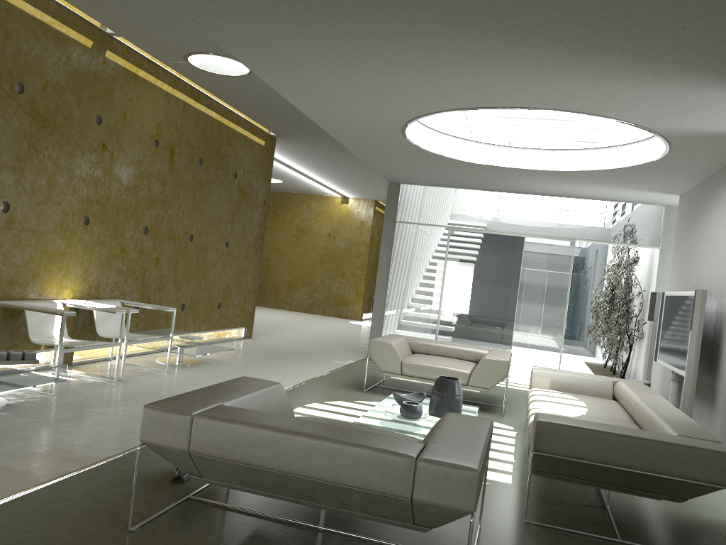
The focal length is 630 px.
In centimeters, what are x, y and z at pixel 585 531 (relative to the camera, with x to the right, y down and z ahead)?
(123, 143, 347)

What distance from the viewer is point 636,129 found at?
20.0 ft

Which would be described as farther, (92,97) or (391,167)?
(391,167)

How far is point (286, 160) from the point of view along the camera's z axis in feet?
40.8

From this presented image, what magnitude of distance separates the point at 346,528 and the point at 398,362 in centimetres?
358

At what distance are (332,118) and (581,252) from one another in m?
10.2

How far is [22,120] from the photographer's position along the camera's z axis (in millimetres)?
5304

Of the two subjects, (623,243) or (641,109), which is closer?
(641,109)

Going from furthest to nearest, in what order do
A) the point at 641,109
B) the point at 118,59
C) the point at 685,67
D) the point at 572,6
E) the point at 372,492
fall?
the point at 118,59 → the point at 641,109 → the point at 685,67 → the point at 572,6 → the point at 372,492

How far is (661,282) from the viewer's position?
28.1ft

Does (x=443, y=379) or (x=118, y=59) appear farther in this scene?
(x=118, y=59)

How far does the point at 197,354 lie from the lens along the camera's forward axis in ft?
22.0

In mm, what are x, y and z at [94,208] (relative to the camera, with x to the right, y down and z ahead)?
(-2687, -642, 6295)

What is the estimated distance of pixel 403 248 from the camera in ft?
31.1

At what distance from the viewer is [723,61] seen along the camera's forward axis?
356 centimetres

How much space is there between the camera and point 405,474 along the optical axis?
245cm

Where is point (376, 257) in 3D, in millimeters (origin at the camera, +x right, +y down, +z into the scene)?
(373, -434, 17897)

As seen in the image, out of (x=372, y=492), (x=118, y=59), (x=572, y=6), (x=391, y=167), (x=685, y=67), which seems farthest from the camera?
(x=391, y=167)

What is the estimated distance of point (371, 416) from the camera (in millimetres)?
4732

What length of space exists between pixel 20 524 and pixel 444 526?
201 centimetres

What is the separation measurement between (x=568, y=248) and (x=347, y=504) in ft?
23.0

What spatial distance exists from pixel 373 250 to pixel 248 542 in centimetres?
1488

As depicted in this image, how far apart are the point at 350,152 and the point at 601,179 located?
4669 mm
